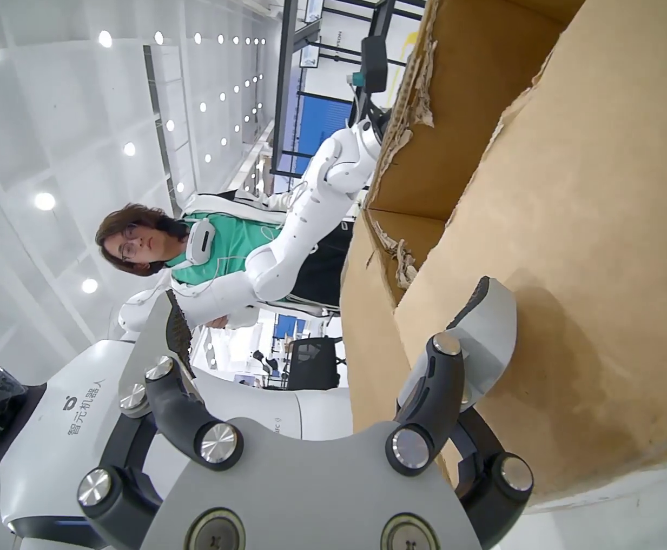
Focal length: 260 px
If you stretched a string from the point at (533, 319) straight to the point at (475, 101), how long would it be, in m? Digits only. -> 0.244
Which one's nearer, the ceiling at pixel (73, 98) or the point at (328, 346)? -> point at (328, 346)
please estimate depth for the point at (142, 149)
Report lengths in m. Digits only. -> 3.731
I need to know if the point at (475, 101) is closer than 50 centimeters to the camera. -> Yes.
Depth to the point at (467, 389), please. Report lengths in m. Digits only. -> 0.084
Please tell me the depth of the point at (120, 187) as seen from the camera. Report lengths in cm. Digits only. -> 357.0
